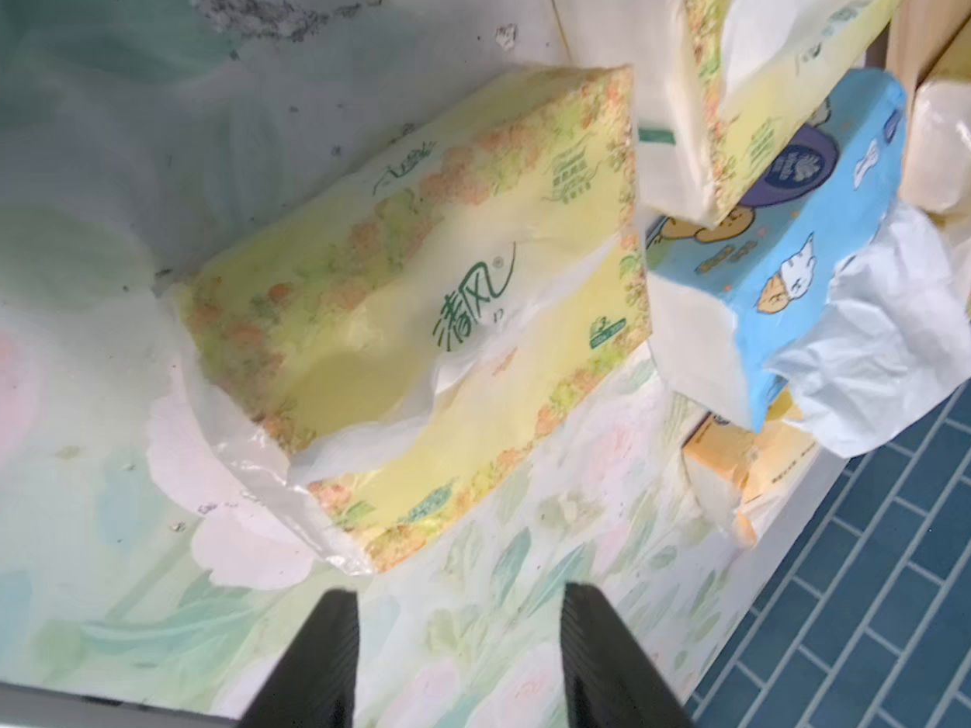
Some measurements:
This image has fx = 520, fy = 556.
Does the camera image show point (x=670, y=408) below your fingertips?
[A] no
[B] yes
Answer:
A
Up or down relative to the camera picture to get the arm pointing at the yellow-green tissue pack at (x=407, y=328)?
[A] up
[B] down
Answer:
A
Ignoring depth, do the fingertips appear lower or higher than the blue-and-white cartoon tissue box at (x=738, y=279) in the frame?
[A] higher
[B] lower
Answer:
B
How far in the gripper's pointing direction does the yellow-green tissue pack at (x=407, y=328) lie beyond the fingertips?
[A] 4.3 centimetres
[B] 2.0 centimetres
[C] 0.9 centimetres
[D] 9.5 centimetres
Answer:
A
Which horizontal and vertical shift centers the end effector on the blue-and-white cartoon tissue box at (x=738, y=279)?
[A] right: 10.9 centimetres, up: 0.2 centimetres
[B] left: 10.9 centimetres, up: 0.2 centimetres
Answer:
A
